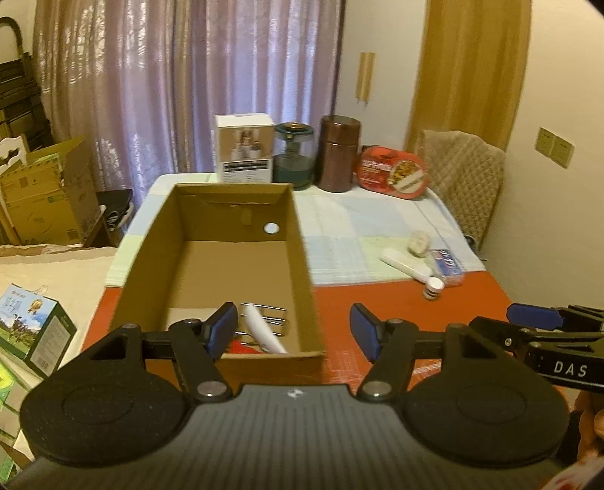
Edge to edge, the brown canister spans 105 millimeters.
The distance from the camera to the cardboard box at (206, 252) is 509 millimeters.
